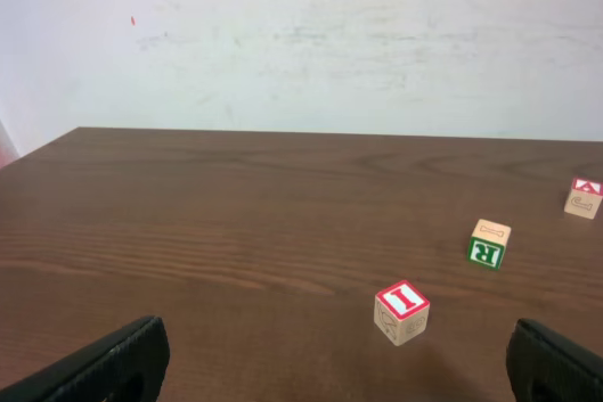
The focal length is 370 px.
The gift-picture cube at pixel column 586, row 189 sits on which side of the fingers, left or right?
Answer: right
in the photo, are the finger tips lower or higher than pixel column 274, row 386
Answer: higher
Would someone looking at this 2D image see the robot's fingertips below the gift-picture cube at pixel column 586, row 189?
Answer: yes
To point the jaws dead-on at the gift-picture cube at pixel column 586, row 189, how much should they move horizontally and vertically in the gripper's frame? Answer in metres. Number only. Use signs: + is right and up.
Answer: 0.267, -0.085
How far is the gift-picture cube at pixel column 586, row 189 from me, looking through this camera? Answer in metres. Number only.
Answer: 0.390
